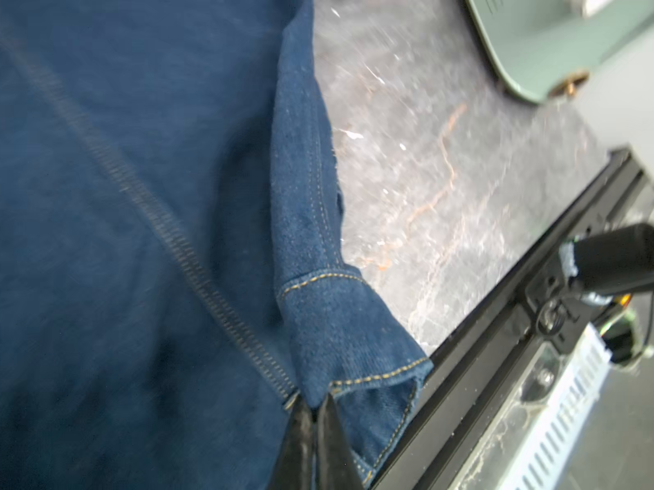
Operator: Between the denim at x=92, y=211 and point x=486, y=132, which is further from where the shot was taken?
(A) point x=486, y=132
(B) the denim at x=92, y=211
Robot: A
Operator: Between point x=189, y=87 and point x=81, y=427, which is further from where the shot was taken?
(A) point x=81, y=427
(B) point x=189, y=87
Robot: B
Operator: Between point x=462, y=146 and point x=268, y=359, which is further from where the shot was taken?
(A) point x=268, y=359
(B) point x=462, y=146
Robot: B
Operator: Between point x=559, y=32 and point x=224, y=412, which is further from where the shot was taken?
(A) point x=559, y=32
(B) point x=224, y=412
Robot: A
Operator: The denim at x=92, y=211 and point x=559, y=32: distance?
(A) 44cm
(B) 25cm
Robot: A
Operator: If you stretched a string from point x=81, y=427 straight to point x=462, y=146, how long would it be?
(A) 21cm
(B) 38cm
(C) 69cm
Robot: B
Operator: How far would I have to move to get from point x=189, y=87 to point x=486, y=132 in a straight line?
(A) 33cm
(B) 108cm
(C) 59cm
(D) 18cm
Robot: A
